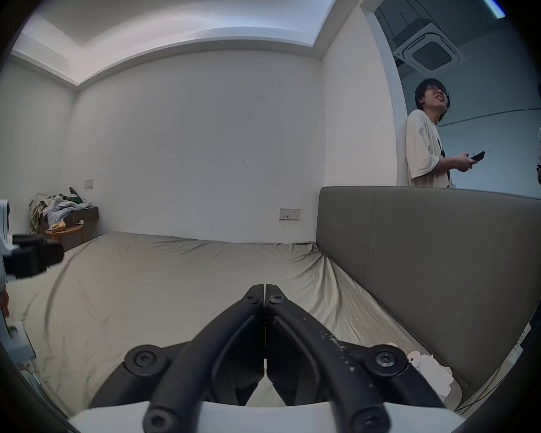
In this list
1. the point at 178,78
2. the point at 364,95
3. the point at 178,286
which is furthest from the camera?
the point at 178,78

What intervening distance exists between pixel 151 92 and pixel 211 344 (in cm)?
202.2

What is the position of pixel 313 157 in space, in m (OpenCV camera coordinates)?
(0.364, -0.501, 1.395)

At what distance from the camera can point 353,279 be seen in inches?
32.55

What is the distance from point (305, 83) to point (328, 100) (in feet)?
0.955

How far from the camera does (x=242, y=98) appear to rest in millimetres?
1259

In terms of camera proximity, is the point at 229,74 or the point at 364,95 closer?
the point at 364,95

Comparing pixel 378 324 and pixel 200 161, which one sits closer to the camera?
pixel 378 324

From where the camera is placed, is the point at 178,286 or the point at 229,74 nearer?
the point at 178,286

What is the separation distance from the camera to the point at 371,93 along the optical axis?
706 millimetres

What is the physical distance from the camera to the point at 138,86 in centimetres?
109.8

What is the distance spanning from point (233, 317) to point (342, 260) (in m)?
1.027

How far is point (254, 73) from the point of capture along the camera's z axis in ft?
4.018

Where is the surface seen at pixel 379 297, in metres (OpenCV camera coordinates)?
(0.465, 0.349, 0.598)

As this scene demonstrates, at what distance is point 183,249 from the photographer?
113.3cm

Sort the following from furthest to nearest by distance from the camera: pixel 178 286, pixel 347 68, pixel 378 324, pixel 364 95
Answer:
pixel 347 68 > pixel 364 95 > pixel 178 286 > pixel 378 324

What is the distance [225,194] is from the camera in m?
1.373

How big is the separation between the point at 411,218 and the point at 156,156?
5.798 feet

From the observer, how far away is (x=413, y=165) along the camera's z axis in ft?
1.847

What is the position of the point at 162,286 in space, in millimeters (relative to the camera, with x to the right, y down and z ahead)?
(-504, 329, 669)

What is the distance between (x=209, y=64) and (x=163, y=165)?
1.070m

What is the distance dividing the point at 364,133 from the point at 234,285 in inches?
42.41

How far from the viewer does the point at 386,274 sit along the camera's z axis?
581mm
